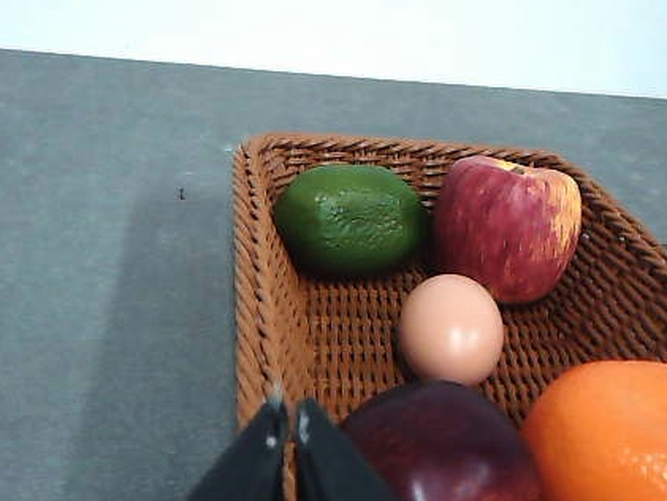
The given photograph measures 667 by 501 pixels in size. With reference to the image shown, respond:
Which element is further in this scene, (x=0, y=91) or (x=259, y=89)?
(x=259, y=89)

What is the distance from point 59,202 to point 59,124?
12.8 cm

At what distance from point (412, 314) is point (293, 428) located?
0.181 m

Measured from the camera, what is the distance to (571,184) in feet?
1.170

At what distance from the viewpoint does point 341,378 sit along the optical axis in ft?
1.019

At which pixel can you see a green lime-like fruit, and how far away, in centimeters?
(350, 217), 35.0 centimeters

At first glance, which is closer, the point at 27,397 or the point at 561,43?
the point at 27,397

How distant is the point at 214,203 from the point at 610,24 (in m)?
0.492

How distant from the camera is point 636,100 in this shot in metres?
0.777

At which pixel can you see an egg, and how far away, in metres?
(450, 327), 0.294 metres

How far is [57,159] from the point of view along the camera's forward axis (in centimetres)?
48.3

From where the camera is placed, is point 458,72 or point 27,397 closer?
point 27,397

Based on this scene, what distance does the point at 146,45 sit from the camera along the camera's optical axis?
693 millimetres

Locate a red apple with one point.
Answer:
(509, 227)

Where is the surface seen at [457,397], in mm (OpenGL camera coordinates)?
(38, -45, -223)

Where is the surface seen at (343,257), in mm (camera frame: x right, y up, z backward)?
(5, -4, -353)

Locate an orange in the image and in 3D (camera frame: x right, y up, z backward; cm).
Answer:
(655, 470), at (9.2, -6.3, -21.3)

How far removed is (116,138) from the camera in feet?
1.722

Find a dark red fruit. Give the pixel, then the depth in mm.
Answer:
[453, 465], 199 mm

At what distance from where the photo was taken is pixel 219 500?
9.1 centimetres

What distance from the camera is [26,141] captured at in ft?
1.648

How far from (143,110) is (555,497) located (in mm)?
463
